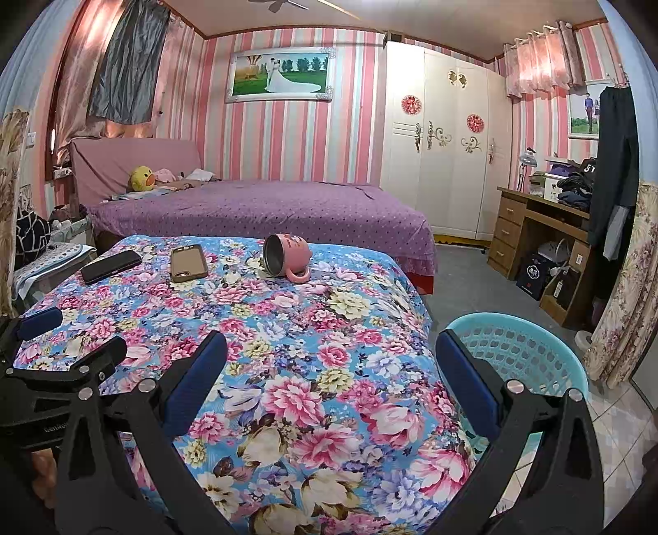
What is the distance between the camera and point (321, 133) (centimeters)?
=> 279.3 centimeters from the camera.
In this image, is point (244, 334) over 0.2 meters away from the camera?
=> Yes
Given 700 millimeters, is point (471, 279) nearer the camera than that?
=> No
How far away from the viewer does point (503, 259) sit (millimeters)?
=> Approximately 1867 millimeters.
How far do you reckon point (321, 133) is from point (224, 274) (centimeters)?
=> Approximately 281.6 centimeters.
